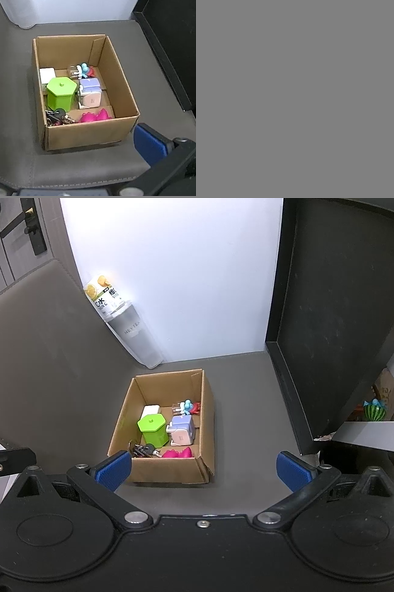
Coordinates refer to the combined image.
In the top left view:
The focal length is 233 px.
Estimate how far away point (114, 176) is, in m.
0.392
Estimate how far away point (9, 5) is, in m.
0.564
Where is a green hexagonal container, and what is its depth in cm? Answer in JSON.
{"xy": [61, 96], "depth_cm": 43.3}
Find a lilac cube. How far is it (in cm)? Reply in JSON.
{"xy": [90, 93], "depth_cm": 44.8}
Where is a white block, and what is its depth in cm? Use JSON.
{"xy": [47, 75], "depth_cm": 49.5}
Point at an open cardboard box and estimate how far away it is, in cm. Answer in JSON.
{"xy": [124, 81], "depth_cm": 42.6}
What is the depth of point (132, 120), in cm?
37.4
